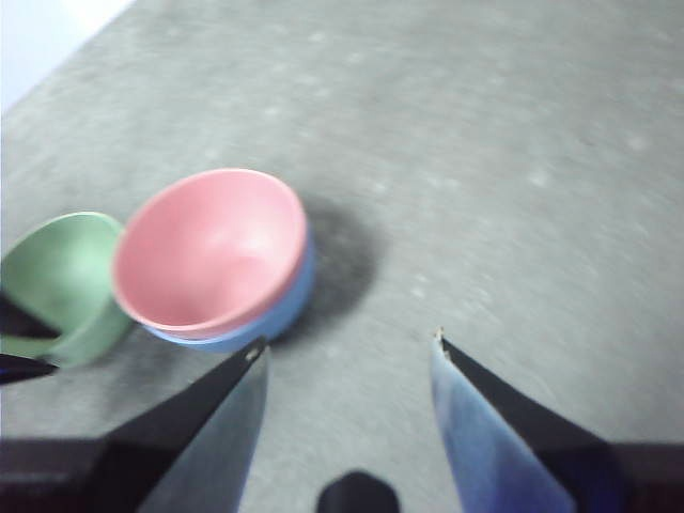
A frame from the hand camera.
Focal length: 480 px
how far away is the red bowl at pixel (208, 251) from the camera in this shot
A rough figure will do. 0.43 m
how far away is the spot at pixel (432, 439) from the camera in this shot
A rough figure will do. 0.34 m
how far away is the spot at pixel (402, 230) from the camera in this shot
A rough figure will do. 0.44 m
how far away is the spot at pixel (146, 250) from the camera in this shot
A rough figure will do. 0.39 m
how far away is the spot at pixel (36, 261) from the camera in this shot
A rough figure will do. 0.46 m
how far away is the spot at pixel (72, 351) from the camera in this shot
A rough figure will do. 0.38 m
